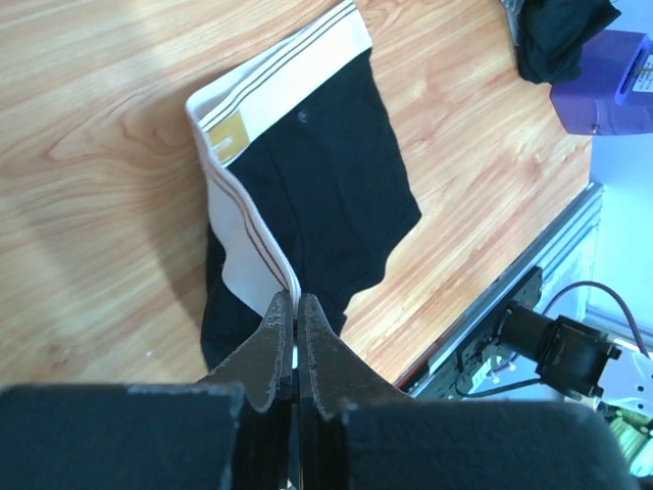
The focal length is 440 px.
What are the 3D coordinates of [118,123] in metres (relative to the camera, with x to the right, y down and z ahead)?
(-0.112, -0.066, 0.230)

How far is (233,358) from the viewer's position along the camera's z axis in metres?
0.089

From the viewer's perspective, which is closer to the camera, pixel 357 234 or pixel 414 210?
pixel 357 234

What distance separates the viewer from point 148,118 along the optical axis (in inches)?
9.45

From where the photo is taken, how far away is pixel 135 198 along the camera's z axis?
0.249 meters

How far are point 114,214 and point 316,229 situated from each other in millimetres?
148

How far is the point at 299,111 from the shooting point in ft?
0.992

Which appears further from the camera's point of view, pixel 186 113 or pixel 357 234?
pixel 357 234

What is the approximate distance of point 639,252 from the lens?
30.76 inches

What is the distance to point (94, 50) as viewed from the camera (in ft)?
0.697

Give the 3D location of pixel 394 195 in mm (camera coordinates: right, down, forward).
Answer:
(59, -43, 394)

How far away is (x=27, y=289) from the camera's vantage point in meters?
0.224

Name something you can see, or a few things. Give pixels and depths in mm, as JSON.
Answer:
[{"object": "black cloth", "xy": [330, 195], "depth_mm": 340}]

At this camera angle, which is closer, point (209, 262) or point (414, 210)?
point (209, 262)

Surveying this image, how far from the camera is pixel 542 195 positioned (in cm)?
60.9

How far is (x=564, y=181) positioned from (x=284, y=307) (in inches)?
24.92

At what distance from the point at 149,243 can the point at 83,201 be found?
4.6 centimetres

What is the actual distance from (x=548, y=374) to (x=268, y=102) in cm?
48.0
